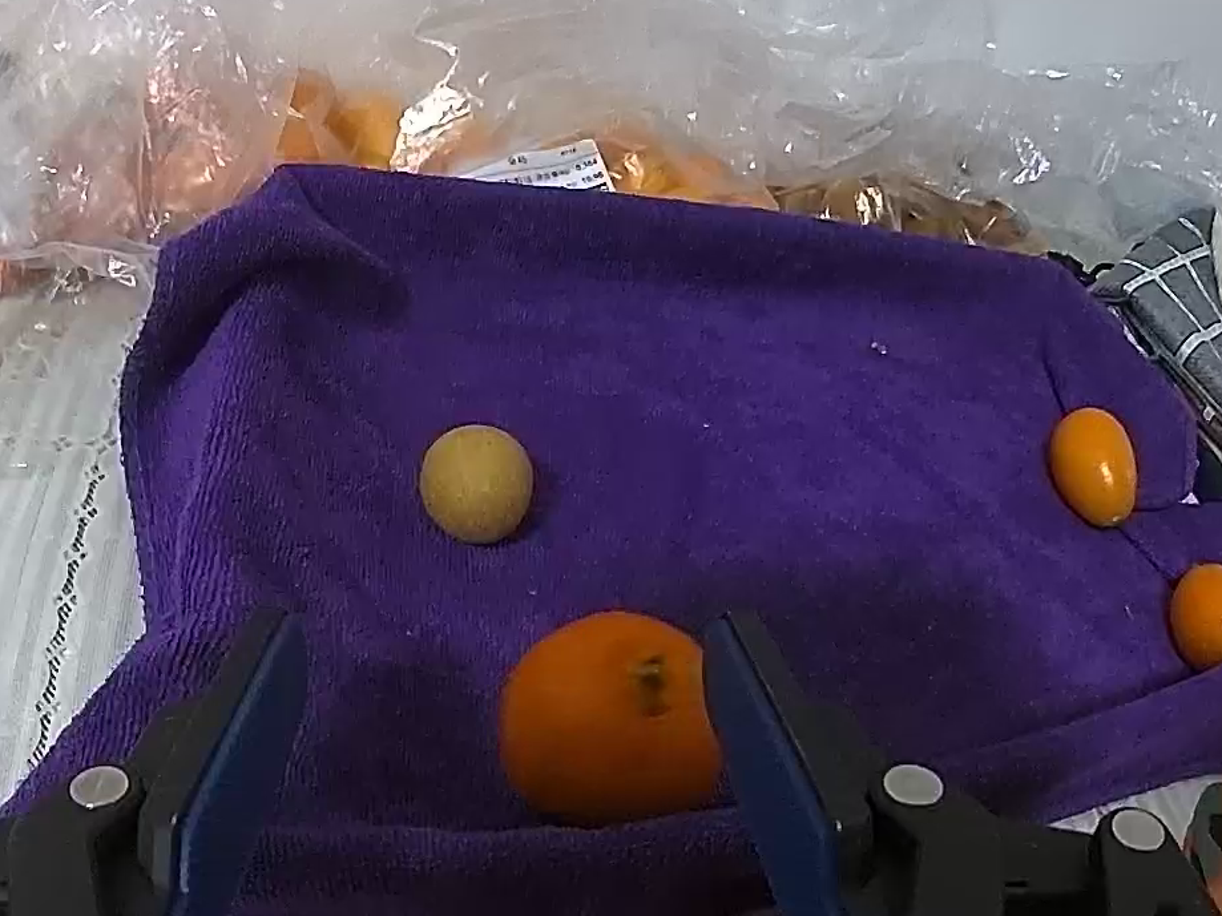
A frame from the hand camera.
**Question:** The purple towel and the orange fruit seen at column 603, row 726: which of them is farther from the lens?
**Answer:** purple towel

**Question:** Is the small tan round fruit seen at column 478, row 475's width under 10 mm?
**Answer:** no

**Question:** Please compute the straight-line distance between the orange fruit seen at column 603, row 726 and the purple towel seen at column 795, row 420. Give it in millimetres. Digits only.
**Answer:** 148

